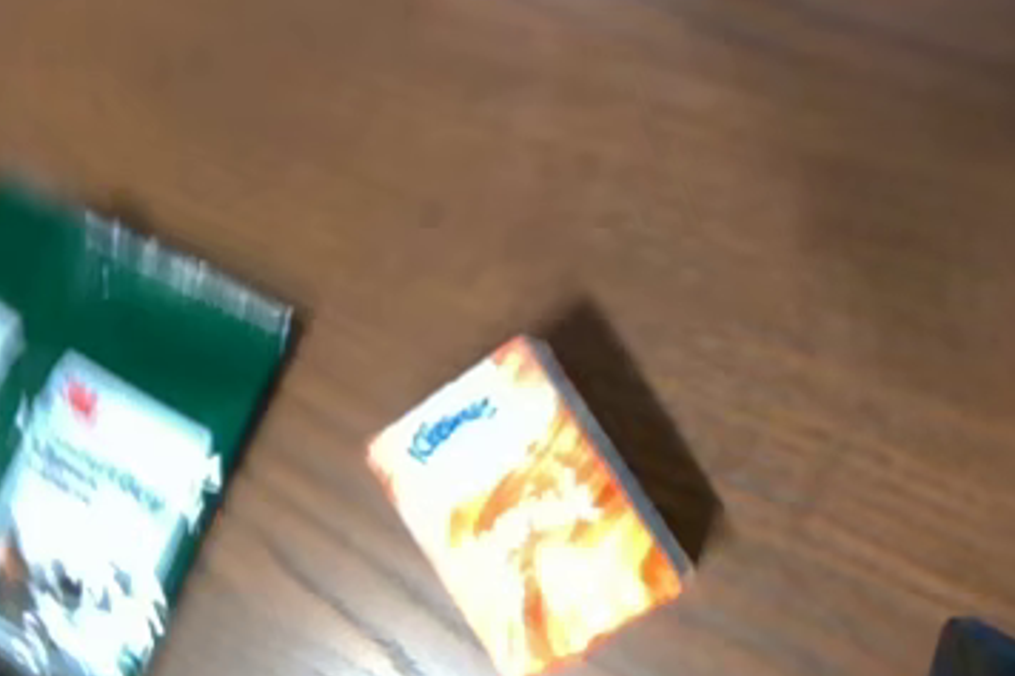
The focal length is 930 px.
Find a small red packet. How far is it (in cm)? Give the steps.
Location: (543, 534)
Edge pixels: (446, 385), (606, 635)
Apparent span = sqrt((606 - 446)**2 + (635 - 385)**2) = 297 px
Actual span ~ 7.4 cm
Depth = focal length * actual span / apparent span = 930 * 7.4 / 297 = 23.2 cm
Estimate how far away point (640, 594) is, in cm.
21.9
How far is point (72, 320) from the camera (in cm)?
30.3
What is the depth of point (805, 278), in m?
0.234
